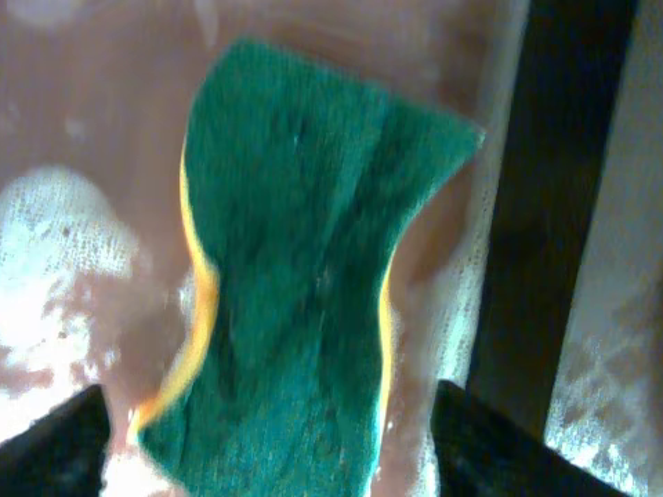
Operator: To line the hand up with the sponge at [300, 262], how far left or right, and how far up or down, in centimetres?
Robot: Shift 1 centimetre to the right and 2 centimetres up.
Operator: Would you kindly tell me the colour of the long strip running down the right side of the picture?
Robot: The long strip is black.
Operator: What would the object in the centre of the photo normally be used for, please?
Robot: Scrubbing and cleaning dishes or surfaces.
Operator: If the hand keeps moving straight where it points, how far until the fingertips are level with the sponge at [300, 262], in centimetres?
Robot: Looks like 3 centimetres.
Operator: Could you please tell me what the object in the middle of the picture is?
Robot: It is a sponge with a scouring pad on top.
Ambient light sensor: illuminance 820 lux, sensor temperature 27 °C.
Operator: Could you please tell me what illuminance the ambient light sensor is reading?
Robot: 820 lux.
